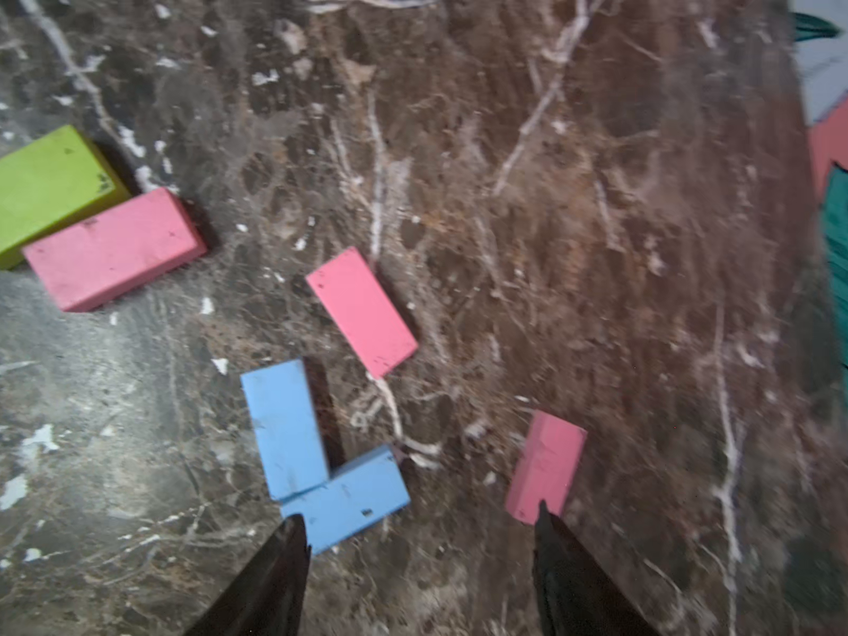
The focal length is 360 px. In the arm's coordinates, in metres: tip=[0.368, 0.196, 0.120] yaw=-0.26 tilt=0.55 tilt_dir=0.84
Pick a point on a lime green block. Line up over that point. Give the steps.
Lime green block: at (23, 193)
Going straight down, the gripper lands at: (368, 427)
Error right in the image ≈ -0.146 m
Error up in the image ≈ 0.102 m
Image right, in the arm's axes = (cos(yaw), sin(yaw)) = (cos(-0.26), sin(-0.26)) = (0.966, -0.257)
Image up, in the arm's axes = (-sin(yaw), cos(yaw)) = (0.257, 0.966)
Move = error right · image right + error up · image up = -0.146 · (0.966, -0.257) + 0.102 · (0.257, 0.966) = (-0.115, 0.136) m
New position = tip + move = (0.368, 0.196) + (-0.115, 0.136) = (0.253, 0.332) m
Length of the move = √((-0.115)² + 0.136²) = 0.178 m
Lined up before the move (within 0.02 m)? 0.178 ≥ 0.02, so no
